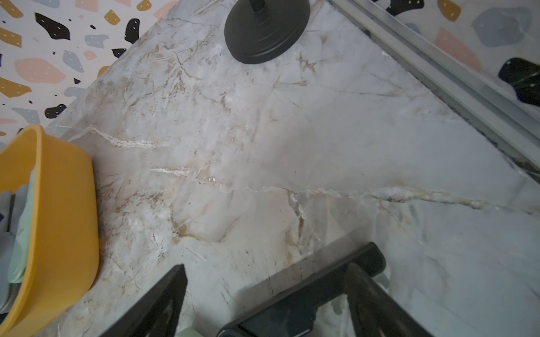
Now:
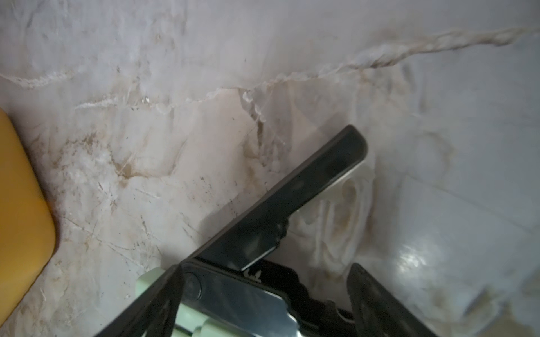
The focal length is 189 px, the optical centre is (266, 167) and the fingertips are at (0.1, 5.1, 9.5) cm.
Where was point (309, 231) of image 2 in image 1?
[335, 320]
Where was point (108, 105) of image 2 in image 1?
[180, 175]
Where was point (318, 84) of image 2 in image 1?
[348, 202]
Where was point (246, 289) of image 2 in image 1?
out of view
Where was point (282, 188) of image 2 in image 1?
[319, 280]
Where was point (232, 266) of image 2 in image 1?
out of view
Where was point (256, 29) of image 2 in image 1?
[306, 153]
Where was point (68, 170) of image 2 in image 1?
[128, 217]
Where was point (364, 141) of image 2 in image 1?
[383, 258]
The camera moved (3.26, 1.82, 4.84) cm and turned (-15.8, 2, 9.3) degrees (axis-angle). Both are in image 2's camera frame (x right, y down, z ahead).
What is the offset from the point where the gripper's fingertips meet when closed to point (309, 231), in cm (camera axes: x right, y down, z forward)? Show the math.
Same point in image 1: (335, 320)
Lens distortion: small
Corrected for the turn = (335, 320) rotated by (15.8, -2, -9.3) degrees = (334, 237)
Parallax in x = 334 - 309 = 25 px
Pixels from centre = 334 - 266 = 68 px
Depth = (focal length · move right - pixels from centre · move ahead) / parallax = (189 · 3.26 - 68 · 4.84) / 25 = (616.14 - 329.12) / 25 = 287.02 / 25 = 11.5 cm
Right of the camera ≈ 2.7 cm
Down from the camera ≈ 3.6 cm
From the fingertips = (right, down, depth) - fingertips = (2.7, 3.6, 11.5) - (0.1, 5.1, 9.5) = (2.6, -1.5, 2.0) cm
Is that point where the fingertips would close? no
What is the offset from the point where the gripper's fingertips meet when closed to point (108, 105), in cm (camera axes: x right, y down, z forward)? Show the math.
Same point in image 1: (180, 175)
Lens distortion: small
Corrected for the turn = (180, 175) rotated by (15.8, -2, -9.3) degrees = (169, 137)
Parallax in x = 169 - 108 = 61 px
Pixels from centre = 169 - 266 = -97 px
Depth = (focal length · move right - pixels from centre · move ahead) / parallax = (189 · 3.26 - (-97) · 4.84) / 61 = (616.14 - (-469.48)) / 61 = 1085.62 / 61 = 17.8 cm
Right of the camera ≈ -14.9 cm
Down from the camera ≈ -5.4 cm
From the fingertips = (right, down, depth) - fingertips = (-14.9, -5.4, 17.8) - (0.1, 5.1, 9.5) = (-15.0, -10.5, 8.3) cm
Is that point where the fingertips would close? no
